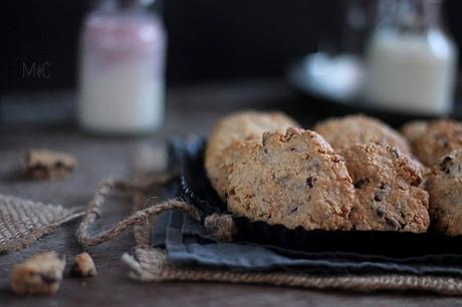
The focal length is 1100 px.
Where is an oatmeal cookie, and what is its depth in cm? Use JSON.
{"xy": [291, 182], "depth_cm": 57.6}
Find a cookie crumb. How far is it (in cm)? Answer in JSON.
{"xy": [38, 274], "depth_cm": 53.2}
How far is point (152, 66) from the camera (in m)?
0.823
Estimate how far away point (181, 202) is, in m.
0.602
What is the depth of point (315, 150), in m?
0.582
